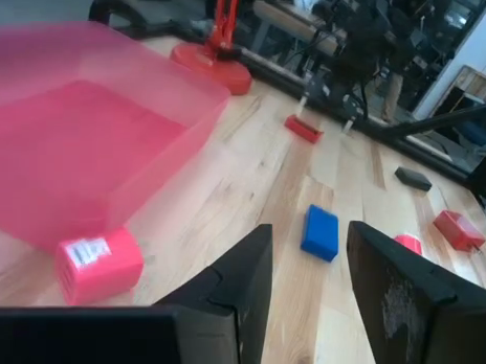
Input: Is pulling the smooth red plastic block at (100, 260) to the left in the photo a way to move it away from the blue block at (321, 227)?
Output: Yes
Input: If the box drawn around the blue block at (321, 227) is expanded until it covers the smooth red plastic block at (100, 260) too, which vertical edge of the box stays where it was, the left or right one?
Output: Right
